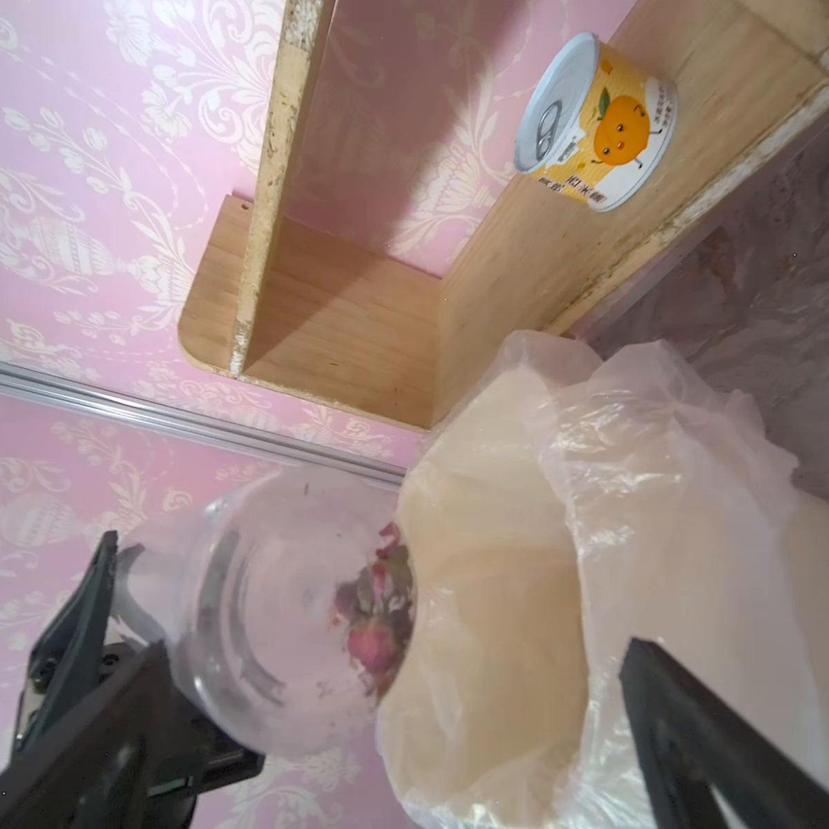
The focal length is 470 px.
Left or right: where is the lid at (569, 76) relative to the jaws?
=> Right
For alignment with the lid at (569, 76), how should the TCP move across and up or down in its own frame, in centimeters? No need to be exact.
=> Right 10 centimeters, up 13 centimeters
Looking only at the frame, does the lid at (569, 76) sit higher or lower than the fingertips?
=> Higher
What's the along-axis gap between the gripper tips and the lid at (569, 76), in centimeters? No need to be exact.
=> 26 centimeters
